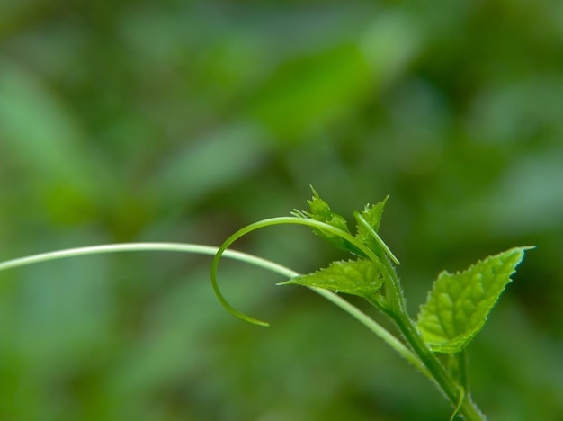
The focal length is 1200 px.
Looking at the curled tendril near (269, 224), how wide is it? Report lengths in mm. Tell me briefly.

Looks like 22 millimetres.

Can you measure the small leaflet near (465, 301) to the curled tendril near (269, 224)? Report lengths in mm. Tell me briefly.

Roughly 39 millimetres.

